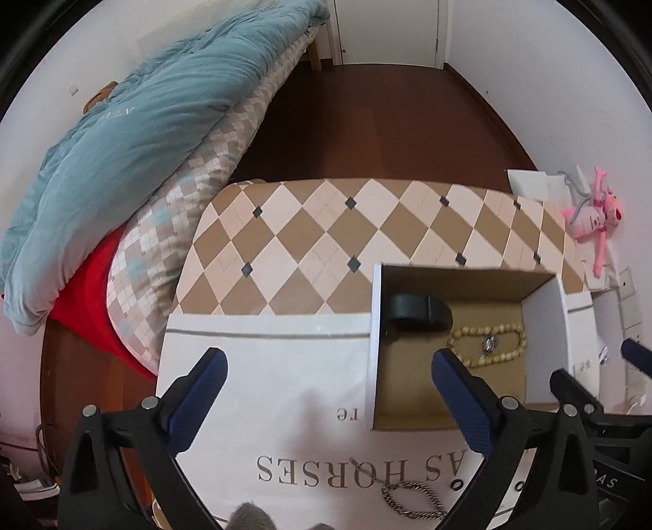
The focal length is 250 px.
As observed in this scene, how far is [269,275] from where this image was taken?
0.27m

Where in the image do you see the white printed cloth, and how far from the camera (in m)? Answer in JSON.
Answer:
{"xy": [265, 367], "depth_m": 0.229}

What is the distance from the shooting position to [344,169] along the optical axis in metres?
0.94

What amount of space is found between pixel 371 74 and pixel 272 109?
0.81 meters

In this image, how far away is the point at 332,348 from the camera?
23.0cm

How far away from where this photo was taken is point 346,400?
0.684ft

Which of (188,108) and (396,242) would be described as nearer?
(396,242)

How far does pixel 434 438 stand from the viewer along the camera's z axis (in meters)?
0.18

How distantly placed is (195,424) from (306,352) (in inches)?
6.45

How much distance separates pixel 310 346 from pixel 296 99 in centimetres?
157.5

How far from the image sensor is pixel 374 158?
0.95 metres

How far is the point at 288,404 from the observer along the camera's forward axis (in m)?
0.21

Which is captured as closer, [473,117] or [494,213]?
[494,213]

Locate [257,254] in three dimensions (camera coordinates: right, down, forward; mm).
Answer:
(-81, -26, 284)

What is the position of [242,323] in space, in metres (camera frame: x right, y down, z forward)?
(-0.090, 0.050, 0.251)

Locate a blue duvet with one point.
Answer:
[122, 135]

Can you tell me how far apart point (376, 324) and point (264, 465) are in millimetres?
179

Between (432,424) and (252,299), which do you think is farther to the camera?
(252,299)

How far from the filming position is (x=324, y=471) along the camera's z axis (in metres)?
0.18

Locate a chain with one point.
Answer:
[412,500]
